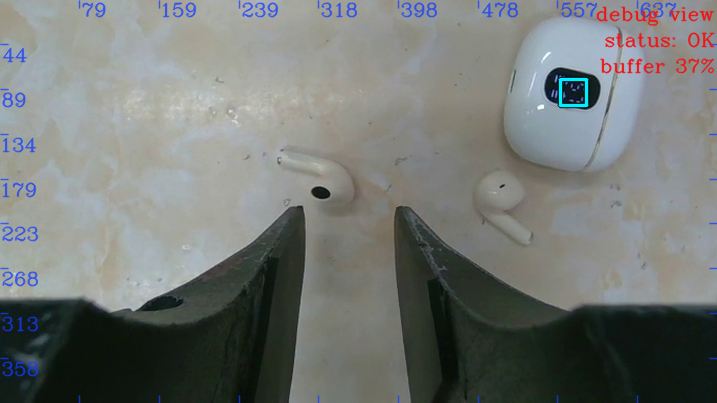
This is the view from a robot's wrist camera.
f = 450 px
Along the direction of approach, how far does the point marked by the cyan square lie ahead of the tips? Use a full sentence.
Only counting the approach direction, the point marked by the cyan square is forward of the fingertip plane by 1.3 inches.
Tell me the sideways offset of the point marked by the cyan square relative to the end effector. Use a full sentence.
Seen from the wrist camera, the point marked by the cyan square is offset from the fingertips by 3.0 inches to the right.
